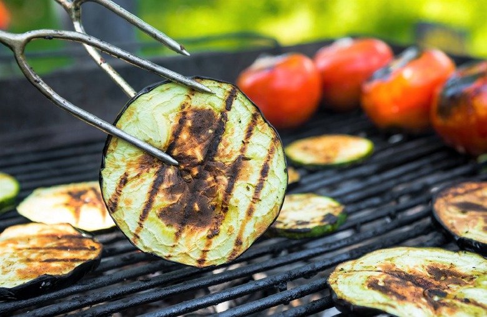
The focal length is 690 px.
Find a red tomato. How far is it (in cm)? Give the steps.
Pixel: (406, 90)
Opposite edges: (374, 121), (444, 54)
Size in the image = sqrt((444 - 374)**2 + (121 - 54)**2) = 97 px
Real size ~ 7.5 cm
Depth = focal length * real size / size in the image = 690 * 7.5 / 97 = 53.4 cm
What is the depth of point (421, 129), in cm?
53.4
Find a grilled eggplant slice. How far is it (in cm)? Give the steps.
Pixel: (201, 179)
Opposite edges: (185, 263), (205, 79)
Size in the image = sqrt((205 - 185)**2 + (263 - 79)**2) = 185 px
Real size ~ 8.7 cm
Depth = focal length * real size / size in the image = 690 * 8.7 / 185 = 32.4 cm
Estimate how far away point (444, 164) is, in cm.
47.9
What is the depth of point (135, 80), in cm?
56.2
